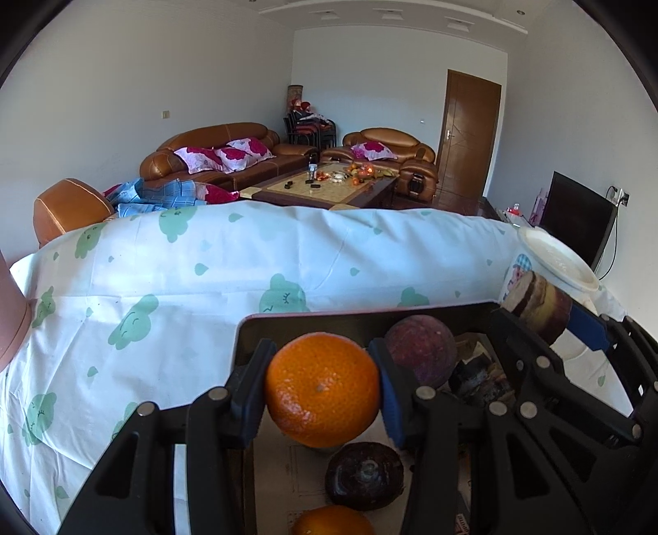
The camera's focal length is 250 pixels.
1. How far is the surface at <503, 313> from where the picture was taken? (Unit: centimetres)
The depth is 10 centimetres.
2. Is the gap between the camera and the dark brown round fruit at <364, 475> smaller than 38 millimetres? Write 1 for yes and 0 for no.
0
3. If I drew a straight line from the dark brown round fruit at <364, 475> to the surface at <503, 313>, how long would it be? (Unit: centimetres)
About 10 centimetres apart.
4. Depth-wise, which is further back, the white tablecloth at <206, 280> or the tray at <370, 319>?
The white tablecloth is the farther one.
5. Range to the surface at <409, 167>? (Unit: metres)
The depth is 2.73 metres.
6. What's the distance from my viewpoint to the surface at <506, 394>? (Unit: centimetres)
Close to 11 centimetres.
